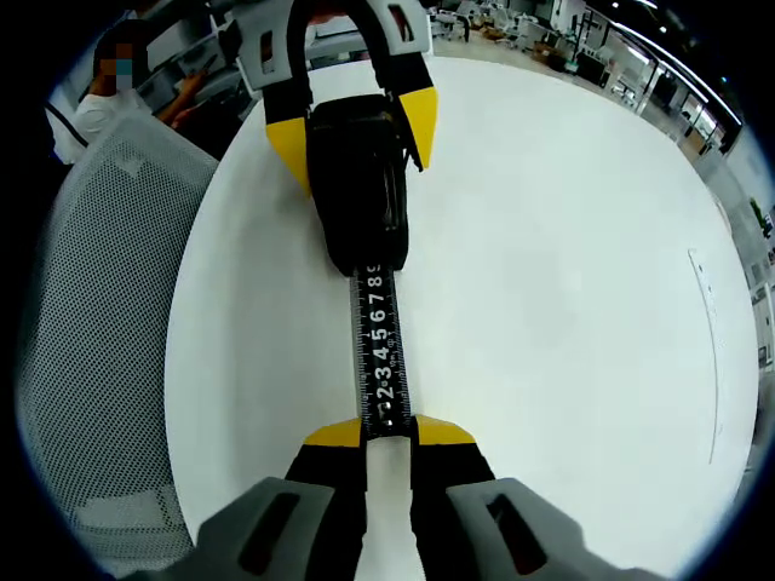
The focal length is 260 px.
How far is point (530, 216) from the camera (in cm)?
16.4
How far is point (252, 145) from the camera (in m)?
0.22
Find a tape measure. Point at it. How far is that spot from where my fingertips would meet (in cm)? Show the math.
Where the fingertips would meet: at (397, 416), depth ≈ 12.5 cm
Tape measure: at (385, 410), depth ≈ 11.5 cm
Ahead = object depth − fingertip depth = 11.5 − 12.5 = -1.0 cm
Right of the fingertips ≈ -0.6 cm
Down from the fingertips ≈ -0.8 cm
Straight-line distance = √(ahead² + right² + down²) = √((-1.0)² + (-0.6)² + (-0.8)²) = 1.4 cm
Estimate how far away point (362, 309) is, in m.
0.14
